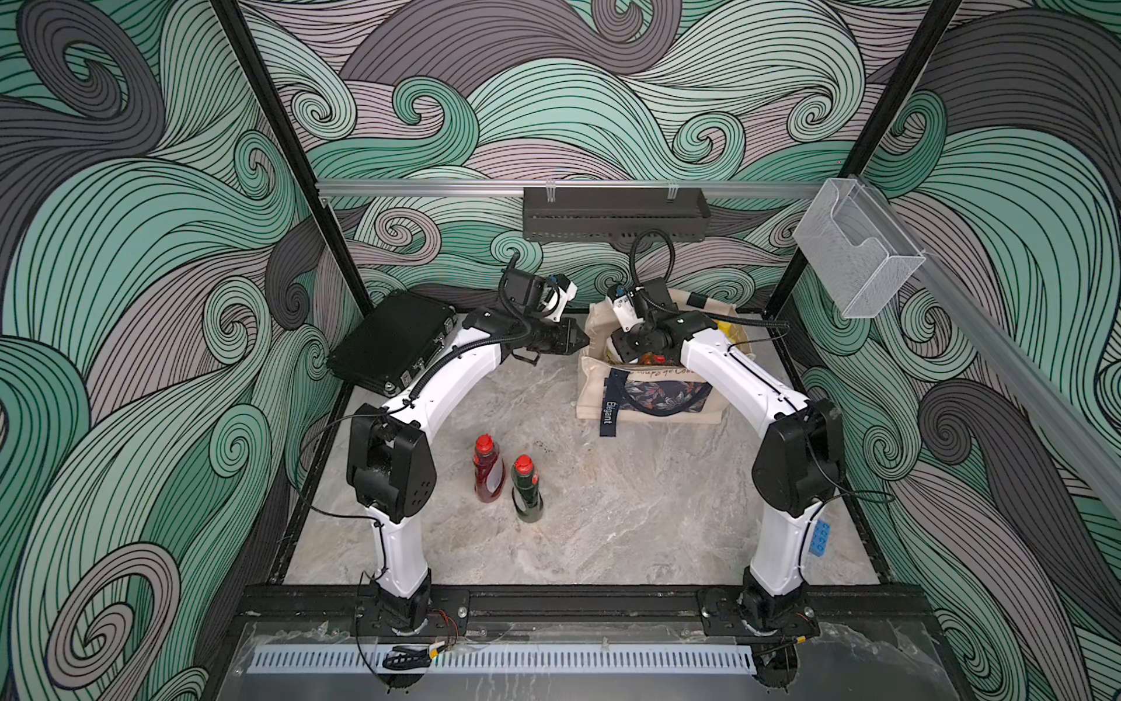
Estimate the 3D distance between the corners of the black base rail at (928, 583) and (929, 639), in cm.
9.7
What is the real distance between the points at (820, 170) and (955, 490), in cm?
69.0
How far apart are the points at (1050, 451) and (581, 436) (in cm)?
73.6
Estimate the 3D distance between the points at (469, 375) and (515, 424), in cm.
45.0
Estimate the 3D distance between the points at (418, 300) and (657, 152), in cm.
72.9
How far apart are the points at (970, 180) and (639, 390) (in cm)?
65.1
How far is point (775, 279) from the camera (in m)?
1.199
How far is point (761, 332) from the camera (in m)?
1.189
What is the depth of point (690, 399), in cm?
88.5
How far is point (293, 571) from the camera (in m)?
0.794
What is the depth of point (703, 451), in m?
0.958
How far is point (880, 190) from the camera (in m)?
0.876
